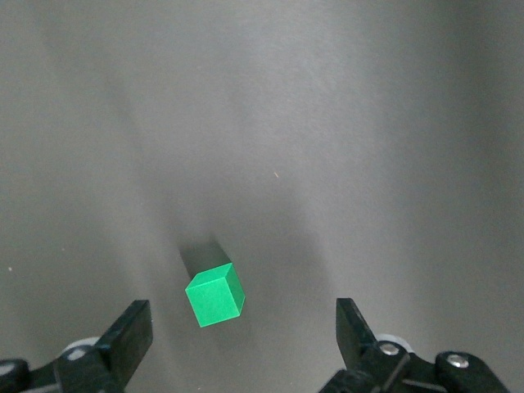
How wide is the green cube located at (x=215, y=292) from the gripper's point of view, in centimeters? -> 4.5 centimeters
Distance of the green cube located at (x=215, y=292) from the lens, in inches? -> 10.0 inches
